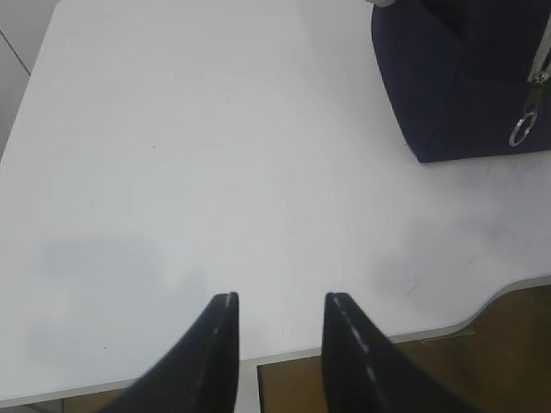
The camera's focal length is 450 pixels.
> fingertips to the zipper under 12 cm?
no
> Quick one: lateral offset from the jaws to the bag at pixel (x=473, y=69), in centimeters? Tell me briefly.
Approximately 13.3 cm to the right.
> Tell me how much farther the gripper must advance to line up with the bag. Give it in centimeters. Tell me briefly.
Around 22.6 cm forward.
> Which way in the onboard image, up or down, gets the tool pointing at the bag? Tell me briefly.
That's a move up.
